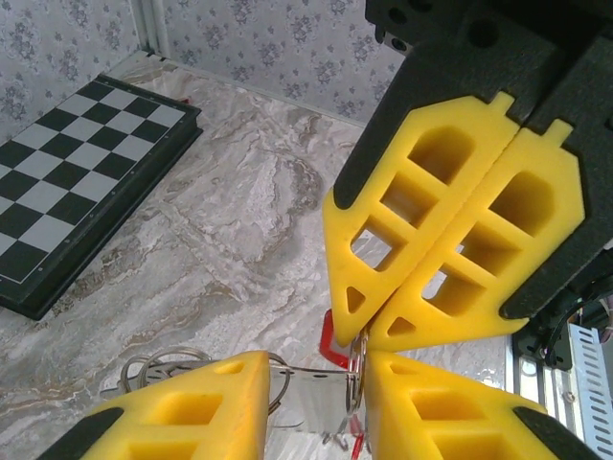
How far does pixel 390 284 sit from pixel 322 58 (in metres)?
0.70

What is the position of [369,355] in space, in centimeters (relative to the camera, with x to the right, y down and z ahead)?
(1.3, 2.8, 8.6)

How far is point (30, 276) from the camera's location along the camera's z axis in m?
0.38

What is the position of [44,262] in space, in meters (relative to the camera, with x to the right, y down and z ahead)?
(-0.283, 0.033, 0.394)

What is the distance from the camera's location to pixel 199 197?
52.9 centimetres

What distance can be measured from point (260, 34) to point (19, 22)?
0.37 m

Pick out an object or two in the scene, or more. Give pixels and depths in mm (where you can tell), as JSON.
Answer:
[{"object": "checkerboard", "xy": [67, 173], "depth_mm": 467}, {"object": "keyring", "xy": [356, 368]}]

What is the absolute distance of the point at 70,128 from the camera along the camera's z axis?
513 millimetres

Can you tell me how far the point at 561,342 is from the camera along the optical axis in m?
0.47

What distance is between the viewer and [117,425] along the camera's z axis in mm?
60

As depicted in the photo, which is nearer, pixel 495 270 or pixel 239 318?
pixel 495 270

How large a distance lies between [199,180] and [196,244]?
0.11 m

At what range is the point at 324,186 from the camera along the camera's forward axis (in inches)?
22.77

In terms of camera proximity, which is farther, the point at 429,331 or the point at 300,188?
the point at 300,188

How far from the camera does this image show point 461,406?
69mm

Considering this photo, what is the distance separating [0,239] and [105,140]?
0.590 feet

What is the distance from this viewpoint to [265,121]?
0.65 metres

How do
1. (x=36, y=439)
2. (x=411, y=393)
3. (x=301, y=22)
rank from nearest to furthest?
(x=411, y=393) → (x=36, y=439) → (x=301, y=22)
